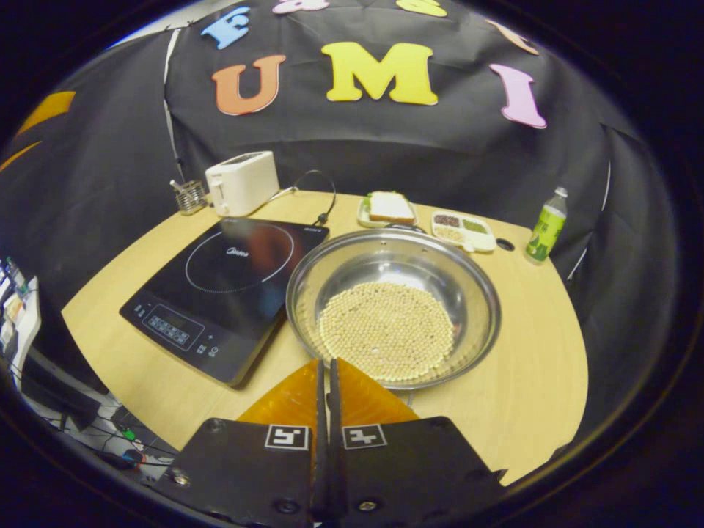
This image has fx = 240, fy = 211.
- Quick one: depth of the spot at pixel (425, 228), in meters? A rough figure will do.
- 0.56 meters
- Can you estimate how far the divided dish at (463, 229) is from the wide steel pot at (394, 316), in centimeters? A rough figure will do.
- 36 centimeters
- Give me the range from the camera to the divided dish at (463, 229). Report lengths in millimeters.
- 535 millimeters
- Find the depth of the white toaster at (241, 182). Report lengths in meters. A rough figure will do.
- 0.50 meters
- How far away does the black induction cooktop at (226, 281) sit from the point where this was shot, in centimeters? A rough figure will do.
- 30 centimeters
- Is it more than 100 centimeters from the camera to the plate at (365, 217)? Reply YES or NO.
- NO
